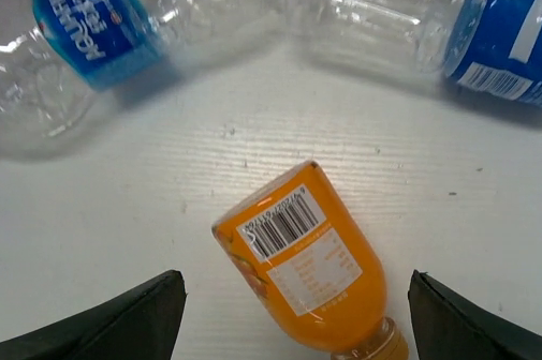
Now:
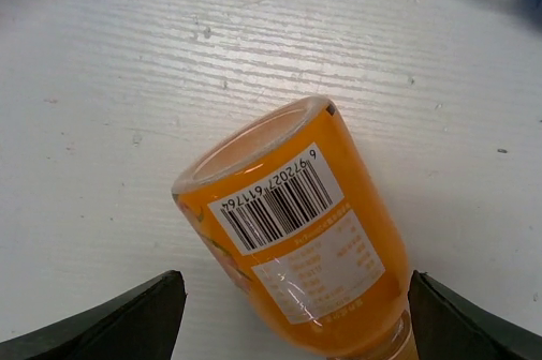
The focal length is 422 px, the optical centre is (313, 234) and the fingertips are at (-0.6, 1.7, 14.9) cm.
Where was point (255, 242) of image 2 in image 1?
[268, 251]
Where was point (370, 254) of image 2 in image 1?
[349, 259]
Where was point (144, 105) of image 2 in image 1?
[189, 183]
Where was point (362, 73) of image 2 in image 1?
[341, 148]
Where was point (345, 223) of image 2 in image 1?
[328, 236]
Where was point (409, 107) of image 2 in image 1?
[378, 169]
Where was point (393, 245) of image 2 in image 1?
[369, 257]
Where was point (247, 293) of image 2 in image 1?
[265, 297]
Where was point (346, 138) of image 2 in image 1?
[326, 182]
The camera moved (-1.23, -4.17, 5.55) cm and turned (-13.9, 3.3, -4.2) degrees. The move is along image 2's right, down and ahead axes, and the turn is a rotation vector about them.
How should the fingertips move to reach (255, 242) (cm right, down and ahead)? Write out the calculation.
Same point in image 1: (268, 251)
Lens distortion: small
With the camera's turn undone = (268, 251) rotated by (13.9, -3.3, 4.2) degrees = (245, 143)
Shift in y = 143 − 242 = -99 px
Pixels from centre = 143 − 234 = -91 px
Depth = (focal length × move down − pixels from centre × move ahead) / shift = (422 × (-4.17) − (-91) × 5.55) / (-99) = (-1759.74 − (-505.05)) / (-99) = -1254.69 / (-99) = 12.7 cm
Right of the camera = (x − centre x) × depth / focal length = (255 − 313) × 12.7 / 422 = -1.7 cm
Down from the camera = (y − centre y) × depth / focal length = (242 − 234) × 12.7 / 422 = 0.2 cm
From the fingertips = (right, down, depth) − fingertips = (-1.7, 0.2, 12.7) − (-0.6, 1.7, 14.9) = (-1.1, -1.5, -2.2) cm
Would the fingertips close on that exact spot? no
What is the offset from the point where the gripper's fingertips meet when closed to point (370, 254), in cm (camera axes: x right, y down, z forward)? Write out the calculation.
Same point in image 1: (349, 259)
Lens distortion: small
With the camera's turn undone = (349, 259) rotated by (13.9, -3.3, 4.2) degrees = (327, 158)
Shift in y = 158 − 254 = -96 px
Pixels from centre = 158 − 234 = -76 px
Depth = (focal length × move down − pixels from centre × move ahead) / shift = (422 × (-4.17) − (-76) × 5.55) / (-96) = (-1759.74 − (-421.8)) / (-96) = -1337.94 / (-96) = 13.9 cm
Right of the camera = (x − centre x) × depth / focal length = (370 − 313) × 13.9 / 422 = 1.9 cm
Down from the camera = (y − centre y) × depth / focal length = (254 − 234) × 13.9 / 422 = 0.7 cm
From the fingertips = (right, down, depth) − fingertips = (1.9, 0.7, 13.9) − (-0.6, 1.7, 14.9) = (2.5, -1.0, -1.0) cm
Would the fingertips close on that exact spot? maybe
